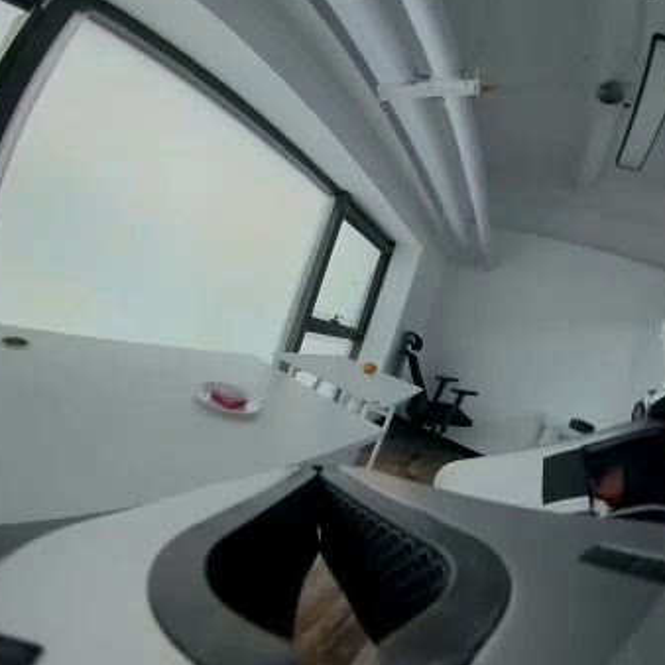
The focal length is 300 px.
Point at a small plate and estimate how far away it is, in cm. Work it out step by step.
Position in the image: (205, 390)
Edge pixels: (195, 390), (258, 407)
Apparent size = √((258 - 195)² + (407 - 390)²) = 65 px
Actual size ≈ 13.9 cm
Depth = focal length × actual size / apparent size = 300 × 13.9 / 65 = 64.2 cm
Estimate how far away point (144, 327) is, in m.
1.089
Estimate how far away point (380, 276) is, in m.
2.381
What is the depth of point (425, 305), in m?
2.813
